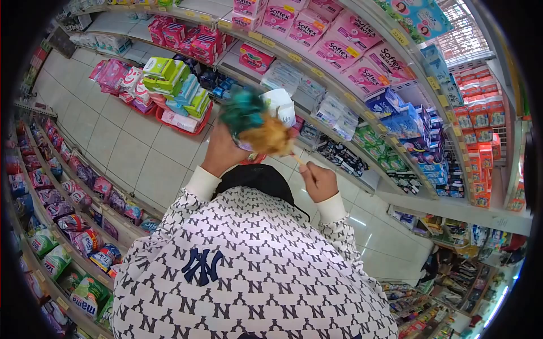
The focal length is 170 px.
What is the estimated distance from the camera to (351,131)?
2.912ft

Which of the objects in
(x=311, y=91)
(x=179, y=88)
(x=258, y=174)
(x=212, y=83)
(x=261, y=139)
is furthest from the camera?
(x=212, y=83)

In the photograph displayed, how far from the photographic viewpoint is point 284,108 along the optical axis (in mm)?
335

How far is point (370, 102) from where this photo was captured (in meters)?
0.58

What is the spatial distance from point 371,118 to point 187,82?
34.21 inches

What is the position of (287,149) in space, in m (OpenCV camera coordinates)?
(0.029, -0.042, 0.324)

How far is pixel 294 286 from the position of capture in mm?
180

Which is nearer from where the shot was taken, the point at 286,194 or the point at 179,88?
the point at 286,194

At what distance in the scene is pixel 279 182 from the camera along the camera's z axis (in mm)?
502

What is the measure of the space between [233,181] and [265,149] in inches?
8.18

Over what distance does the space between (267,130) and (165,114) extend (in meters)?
0.97

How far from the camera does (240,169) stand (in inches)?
19.37

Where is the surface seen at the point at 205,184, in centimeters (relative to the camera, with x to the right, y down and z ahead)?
(-13.5, 2.6, 33.8)

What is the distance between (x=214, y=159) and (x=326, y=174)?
24.1 centimetres

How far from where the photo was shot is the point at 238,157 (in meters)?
0.34

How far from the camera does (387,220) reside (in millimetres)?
1683

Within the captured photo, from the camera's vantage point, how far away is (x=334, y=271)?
228 millimetres

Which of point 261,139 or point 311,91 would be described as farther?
point 311,91

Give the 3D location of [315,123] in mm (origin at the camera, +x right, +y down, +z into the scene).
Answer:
(249, -272, 926)

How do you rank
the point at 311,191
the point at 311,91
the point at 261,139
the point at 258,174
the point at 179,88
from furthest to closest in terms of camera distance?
the point at 311,91, the point at 179,88, the point at 258,174, the point at 311,191, the point at 261,139

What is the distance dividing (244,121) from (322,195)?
230 millimetres

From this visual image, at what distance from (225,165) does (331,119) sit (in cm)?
69.3

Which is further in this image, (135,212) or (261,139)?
(135,212)
